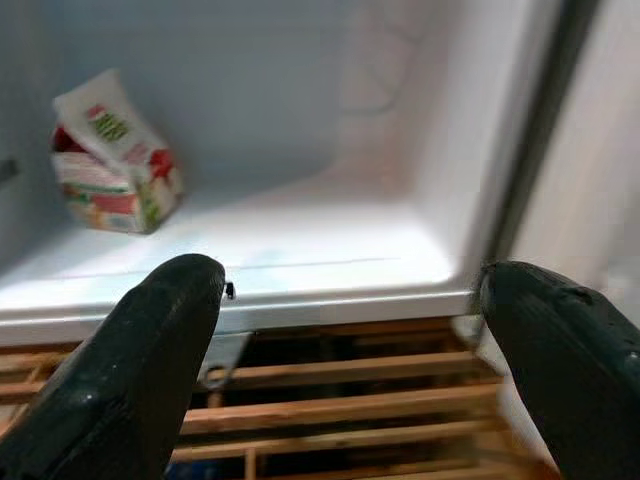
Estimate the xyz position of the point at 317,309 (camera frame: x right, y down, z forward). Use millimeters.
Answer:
(0, 46, 252)

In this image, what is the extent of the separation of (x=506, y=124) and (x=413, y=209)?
13.5 centimetres

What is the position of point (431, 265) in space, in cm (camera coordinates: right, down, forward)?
(7.8, 2.0, 27.5)

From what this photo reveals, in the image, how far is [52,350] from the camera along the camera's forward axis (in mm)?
259

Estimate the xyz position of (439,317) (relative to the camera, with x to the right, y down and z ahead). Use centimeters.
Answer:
(8.2, 5.5, 27.0)

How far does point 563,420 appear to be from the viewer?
0.074 m

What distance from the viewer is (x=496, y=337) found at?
0.316 feet

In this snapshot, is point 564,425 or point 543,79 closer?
point 564,425

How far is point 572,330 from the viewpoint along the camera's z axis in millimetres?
69

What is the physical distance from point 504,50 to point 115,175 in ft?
0.882

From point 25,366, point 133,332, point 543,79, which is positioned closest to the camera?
point 133,332

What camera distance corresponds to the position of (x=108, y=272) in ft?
0.909

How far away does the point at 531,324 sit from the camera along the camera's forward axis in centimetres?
7.9

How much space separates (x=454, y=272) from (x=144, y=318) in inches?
9.04

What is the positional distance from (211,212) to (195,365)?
260 millimetres

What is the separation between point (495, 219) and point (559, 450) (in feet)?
0.573

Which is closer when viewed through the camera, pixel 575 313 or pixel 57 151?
pixel 575 313

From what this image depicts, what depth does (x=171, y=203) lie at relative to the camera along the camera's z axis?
1.120 ft

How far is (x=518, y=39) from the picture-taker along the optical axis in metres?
0.181

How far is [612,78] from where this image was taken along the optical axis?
0.481ft

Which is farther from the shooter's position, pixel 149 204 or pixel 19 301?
pixel 149 204

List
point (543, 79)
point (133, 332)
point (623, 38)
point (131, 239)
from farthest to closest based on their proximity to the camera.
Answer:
point (131, 239)
point (543, 79)
point (623, 38)
point (133, 332)

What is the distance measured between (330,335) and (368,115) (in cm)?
21.3
